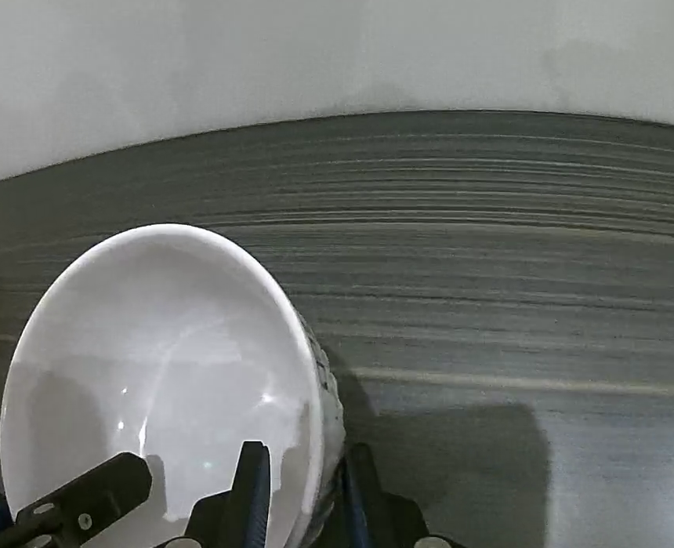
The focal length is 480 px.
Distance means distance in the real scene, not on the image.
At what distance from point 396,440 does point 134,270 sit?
12.7cm

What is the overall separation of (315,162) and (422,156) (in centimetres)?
5.8

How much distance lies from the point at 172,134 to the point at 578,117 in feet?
0.824

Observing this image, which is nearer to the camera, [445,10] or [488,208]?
[445,10]

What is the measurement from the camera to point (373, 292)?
0.736ft

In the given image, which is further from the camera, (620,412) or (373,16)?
(373,16)

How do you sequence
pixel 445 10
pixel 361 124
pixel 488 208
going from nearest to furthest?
pixel 445 10 < pixel 488 208 < pixel 361 124

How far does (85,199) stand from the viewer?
1.020ft

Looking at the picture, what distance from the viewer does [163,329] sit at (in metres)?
0.165

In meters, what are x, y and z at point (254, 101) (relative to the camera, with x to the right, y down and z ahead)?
(-0.047, -0.101, 0.266)

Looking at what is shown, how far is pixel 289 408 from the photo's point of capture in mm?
159

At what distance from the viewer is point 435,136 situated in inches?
9.88

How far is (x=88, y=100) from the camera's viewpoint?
0.270m

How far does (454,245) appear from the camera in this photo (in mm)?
224

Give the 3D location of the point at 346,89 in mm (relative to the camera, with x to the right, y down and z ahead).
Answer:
(6, -100, 248)

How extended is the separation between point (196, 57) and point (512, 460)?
0.251 metres

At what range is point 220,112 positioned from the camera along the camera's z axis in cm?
27.6

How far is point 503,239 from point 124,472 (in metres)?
0.189

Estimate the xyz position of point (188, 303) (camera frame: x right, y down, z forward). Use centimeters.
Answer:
(-5.1, 0.9, 16.1)

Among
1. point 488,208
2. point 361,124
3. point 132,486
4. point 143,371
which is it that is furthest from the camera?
point 361,124

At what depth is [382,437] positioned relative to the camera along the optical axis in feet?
0.650

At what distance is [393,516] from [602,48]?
0.216 metres

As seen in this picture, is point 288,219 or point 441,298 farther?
point 288,219
